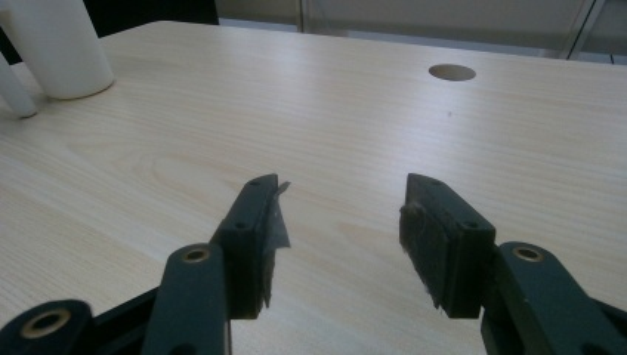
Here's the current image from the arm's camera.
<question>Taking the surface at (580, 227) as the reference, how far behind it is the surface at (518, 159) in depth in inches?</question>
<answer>The difference in camera distance, the surface at (518, 159) minus the surface at (580, 227), is 2.0 inches.</answer>
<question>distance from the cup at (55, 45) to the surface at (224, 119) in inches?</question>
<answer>As the crow flies, the cup at (55, 45) to the surface at (224, 119) is 7.2 inches.</answer>
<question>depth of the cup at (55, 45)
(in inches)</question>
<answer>Seen from the camera, the cup at (55, 45) lies at a depth of 12.1 inches.</answer>
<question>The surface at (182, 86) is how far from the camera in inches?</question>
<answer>The picture puts the surface at (182, 86) at a depth of 14.0 inches.</answer>
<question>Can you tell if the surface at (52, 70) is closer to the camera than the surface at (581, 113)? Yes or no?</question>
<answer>No</answer>
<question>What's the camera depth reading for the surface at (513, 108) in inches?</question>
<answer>The range from the camera to the surface at (513, 108) is 11.3 inches.</answer>
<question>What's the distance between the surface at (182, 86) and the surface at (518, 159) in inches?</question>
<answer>Taking depth into account, the surface at (182, 86) and the surface at (518, 159) are 13.0 inches apart.</answer>
